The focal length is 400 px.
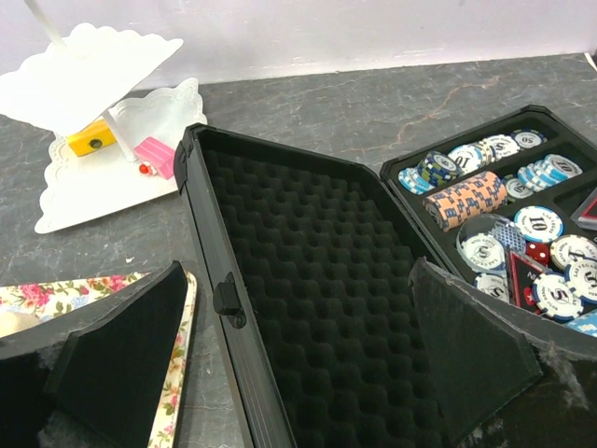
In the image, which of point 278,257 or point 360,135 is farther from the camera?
point 360,135

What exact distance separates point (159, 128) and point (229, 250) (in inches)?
18.00

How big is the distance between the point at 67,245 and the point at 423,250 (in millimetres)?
442

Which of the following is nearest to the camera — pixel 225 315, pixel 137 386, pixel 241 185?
pixel 137 386

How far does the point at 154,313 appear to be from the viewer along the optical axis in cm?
11.6

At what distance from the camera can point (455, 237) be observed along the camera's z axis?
1.219 feet

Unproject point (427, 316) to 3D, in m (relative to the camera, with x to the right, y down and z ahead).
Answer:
(0.043, 0.031, 0.133)

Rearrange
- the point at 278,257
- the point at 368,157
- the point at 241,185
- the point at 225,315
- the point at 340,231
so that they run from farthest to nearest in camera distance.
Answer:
the point at 368,157 → the point at 340,231 → the point at 241,185 → the point at 278,257 → the point at 225,315

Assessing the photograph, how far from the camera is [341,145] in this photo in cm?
54.4

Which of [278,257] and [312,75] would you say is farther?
[312,75]

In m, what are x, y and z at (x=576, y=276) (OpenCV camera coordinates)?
(0.225, 0.042, 0.321)

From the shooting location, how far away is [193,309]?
0.424 metres

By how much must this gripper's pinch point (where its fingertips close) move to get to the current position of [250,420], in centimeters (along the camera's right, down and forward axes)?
(-2.3, 7.9, 4.7)

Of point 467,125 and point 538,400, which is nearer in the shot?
point 538,400

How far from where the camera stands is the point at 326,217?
1.187ft

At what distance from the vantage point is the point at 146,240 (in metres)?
0.503

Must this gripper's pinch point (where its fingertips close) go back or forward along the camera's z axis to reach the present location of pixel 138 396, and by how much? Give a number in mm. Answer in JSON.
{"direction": "back", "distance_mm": 45}

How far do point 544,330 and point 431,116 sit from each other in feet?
1.678

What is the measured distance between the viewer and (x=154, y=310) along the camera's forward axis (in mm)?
116

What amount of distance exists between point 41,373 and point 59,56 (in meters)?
0.578

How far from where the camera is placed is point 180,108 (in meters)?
0.632

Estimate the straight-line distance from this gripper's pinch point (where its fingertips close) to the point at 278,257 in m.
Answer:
0.147

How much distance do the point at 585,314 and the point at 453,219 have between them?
4.92 inches

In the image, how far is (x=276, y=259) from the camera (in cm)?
28.6

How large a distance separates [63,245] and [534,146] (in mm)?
575

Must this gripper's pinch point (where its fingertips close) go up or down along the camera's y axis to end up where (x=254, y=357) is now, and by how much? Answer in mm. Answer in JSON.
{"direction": "down", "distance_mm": 49}

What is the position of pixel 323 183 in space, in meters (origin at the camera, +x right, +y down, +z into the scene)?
(0.024, -0.040, 0.397)
